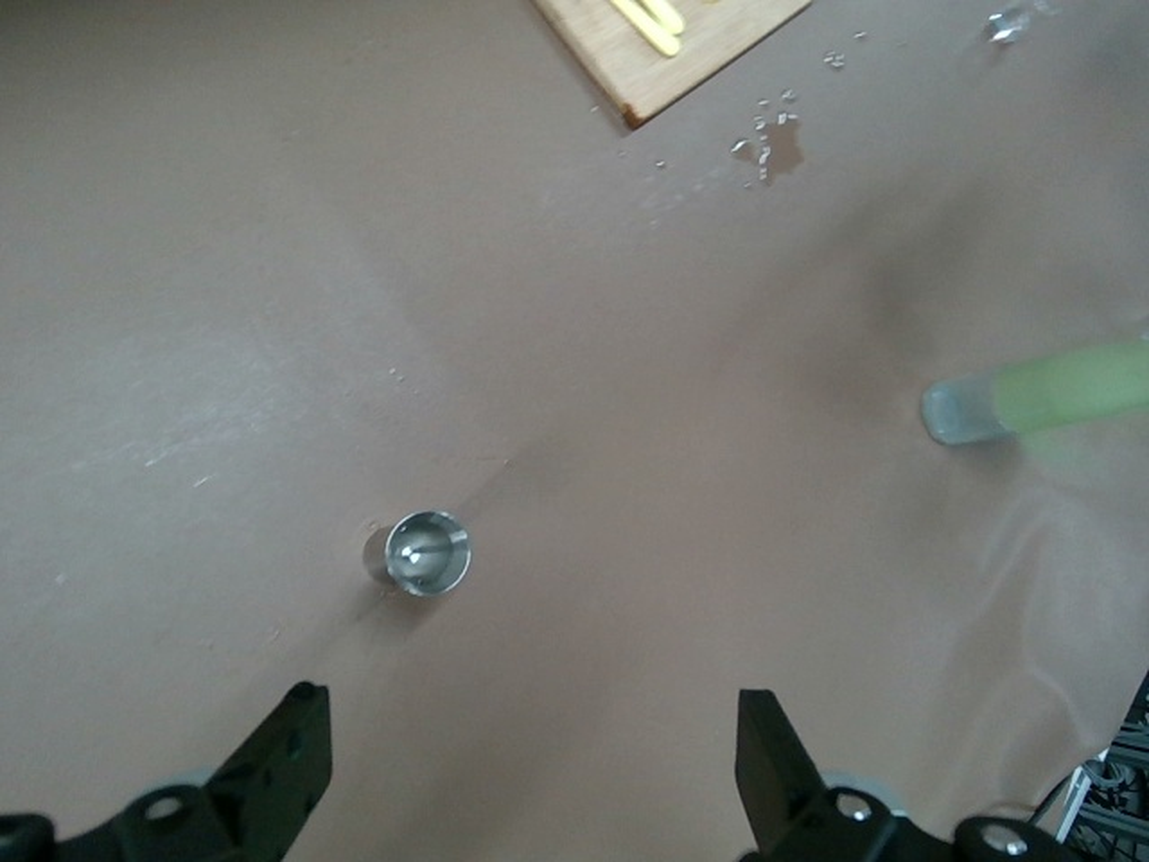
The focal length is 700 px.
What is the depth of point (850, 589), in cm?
67.1
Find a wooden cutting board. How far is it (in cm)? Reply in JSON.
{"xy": [643, 79], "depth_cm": 63.5}
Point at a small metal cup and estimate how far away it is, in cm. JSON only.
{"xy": [428, 543], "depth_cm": 40.9}
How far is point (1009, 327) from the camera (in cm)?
84.2
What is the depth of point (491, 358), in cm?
55.1
